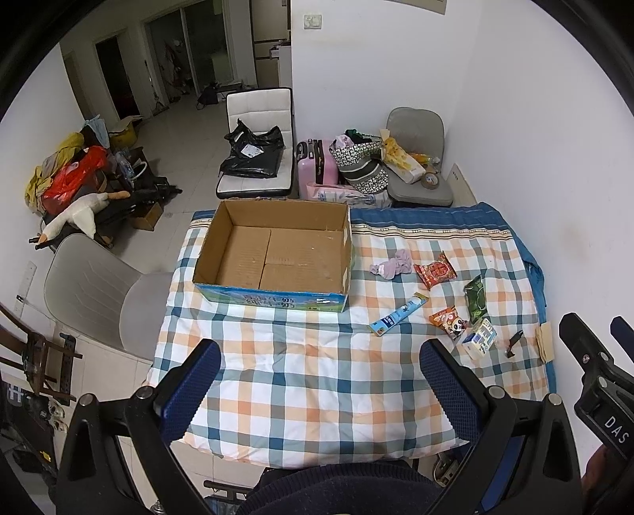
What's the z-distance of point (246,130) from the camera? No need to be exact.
Roughly 123 cm.
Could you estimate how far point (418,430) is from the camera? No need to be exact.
The depth is 42 cm.
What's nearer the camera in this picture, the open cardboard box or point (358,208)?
The open cardboard box is closer to the camera.
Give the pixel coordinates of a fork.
I don't see a fork.
